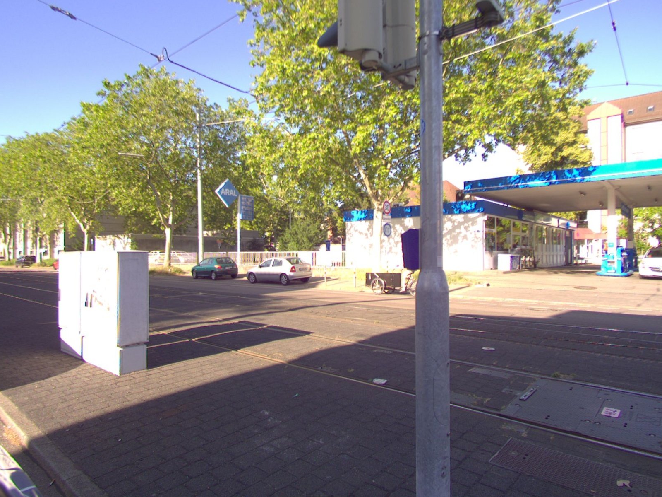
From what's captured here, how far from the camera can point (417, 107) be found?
1878 millimetres

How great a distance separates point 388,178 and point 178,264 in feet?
75.9

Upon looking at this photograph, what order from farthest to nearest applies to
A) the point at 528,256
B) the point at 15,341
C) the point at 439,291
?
the point at 528,256 > the point at 439,291 > the point at 15,341

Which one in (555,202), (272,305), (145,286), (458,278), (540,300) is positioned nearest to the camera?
(145,286)

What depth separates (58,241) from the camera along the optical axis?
62.4 meters

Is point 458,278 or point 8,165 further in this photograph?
point 8,165

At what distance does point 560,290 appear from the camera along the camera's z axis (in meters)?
15.7

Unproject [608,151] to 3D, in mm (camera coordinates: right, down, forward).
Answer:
(33186, -11285, 50251)

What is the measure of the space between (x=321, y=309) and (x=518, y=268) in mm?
18163

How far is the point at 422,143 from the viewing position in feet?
6.13

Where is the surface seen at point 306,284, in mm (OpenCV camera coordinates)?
(-1292, 1837, 21674)

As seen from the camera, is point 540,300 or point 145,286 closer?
point 145,286

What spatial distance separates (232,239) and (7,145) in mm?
29233

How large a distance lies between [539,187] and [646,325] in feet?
50.3

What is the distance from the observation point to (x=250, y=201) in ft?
106

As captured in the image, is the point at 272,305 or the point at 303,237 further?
the point at 303,237

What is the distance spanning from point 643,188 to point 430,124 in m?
26.4

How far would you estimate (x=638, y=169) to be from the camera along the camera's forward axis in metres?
18.4

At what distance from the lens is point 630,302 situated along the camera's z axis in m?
12.4

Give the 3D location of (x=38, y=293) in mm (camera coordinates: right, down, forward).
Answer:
(-10959, 1647, 15189)

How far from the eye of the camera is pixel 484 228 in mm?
23107

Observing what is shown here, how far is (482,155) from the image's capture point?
68.5ft

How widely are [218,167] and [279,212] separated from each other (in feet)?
91.1
